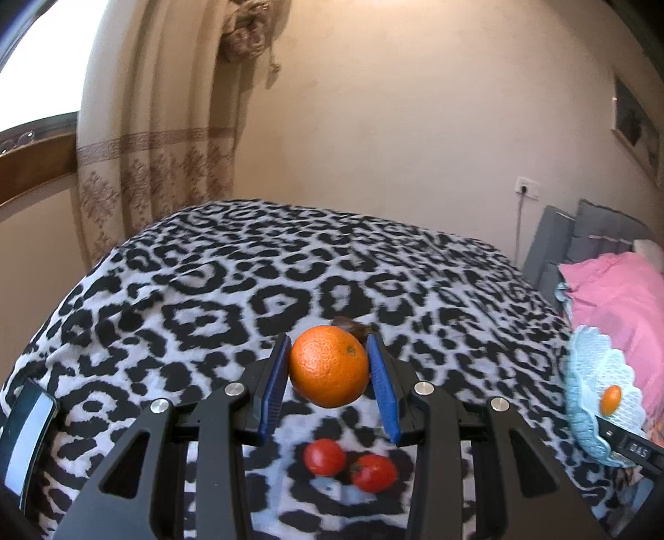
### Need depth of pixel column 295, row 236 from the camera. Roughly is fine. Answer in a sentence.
The depth is 17 inches.

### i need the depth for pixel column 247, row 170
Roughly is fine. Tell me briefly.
Maybe 47 inches.

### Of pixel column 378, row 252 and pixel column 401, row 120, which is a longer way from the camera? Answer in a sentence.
Pixel column 401, row 120 is farther.

